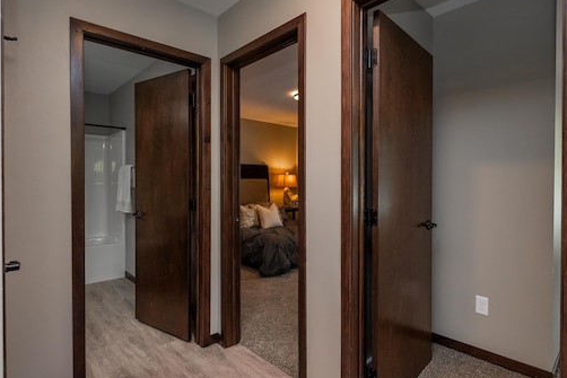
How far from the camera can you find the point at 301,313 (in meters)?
1.80

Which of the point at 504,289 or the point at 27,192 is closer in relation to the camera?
the point at 27,192

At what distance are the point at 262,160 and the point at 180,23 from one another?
423 centimetres

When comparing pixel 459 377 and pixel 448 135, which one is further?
pixel 448 135

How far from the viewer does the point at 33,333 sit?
179 centimetres

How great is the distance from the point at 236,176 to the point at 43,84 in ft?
4.13

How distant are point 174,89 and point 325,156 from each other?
156 centimetres

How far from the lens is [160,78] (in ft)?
8.82

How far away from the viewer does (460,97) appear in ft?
7.45

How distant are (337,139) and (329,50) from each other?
0.46 metres

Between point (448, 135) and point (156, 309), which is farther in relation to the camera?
point (156, 309)

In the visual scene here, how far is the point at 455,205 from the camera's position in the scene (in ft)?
7.61

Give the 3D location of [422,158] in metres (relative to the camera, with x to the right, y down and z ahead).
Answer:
(0.89, -0.19, 1.98)

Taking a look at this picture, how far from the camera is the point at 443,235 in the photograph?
7.81 ft

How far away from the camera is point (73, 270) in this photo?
190 centimetres

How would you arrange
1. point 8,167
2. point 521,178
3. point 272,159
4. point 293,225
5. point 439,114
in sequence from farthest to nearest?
point 272,159 → point 293,225 → point 439,114 → point 521,178 → point 8,167

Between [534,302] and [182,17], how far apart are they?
3035 millimetres

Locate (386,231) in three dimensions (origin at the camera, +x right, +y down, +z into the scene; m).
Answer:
(0.53, 0.22, 1.61)

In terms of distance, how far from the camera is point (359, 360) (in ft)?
5.13

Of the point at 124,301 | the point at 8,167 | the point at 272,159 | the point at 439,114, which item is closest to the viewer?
the point at 8,167

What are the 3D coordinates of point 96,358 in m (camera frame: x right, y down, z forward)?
(-1.29, 1.17, 2.34)

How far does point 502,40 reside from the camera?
206 cm

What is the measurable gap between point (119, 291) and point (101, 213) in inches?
56.1
